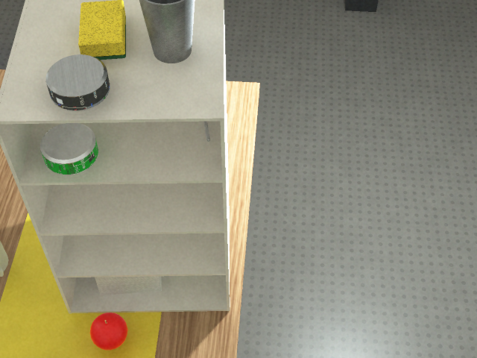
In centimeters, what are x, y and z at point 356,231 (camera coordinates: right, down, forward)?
(40.3, 17.9, 239.3)

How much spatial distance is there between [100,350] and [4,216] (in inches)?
15.87

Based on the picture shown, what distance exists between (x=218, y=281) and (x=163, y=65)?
55.4cm

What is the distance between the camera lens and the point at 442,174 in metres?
2.547

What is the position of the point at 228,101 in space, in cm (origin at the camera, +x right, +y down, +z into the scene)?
(-2.5, -19.6, 177.0)

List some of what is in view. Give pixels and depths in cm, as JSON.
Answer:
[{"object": "can", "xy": [69, 148], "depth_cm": 107.0}]

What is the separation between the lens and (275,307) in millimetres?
2213

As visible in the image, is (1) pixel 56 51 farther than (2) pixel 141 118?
Yes

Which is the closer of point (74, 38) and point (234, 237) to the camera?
point (74, 38)

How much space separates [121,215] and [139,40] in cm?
30.8

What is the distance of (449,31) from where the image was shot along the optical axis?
304.6cm

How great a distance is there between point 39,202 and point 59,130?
15.5 centimetres

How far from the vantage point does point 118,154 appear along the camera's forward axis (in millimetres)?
1108

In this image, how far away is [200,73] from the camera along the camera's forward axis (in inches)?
40.35

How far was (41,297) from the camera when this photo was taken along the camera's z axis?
1421 mm

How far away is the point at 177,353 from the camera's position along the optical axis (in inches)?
52.92

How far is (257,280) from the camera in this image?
89.61 inches

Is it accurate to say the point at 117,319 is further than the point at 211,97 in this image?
Yes
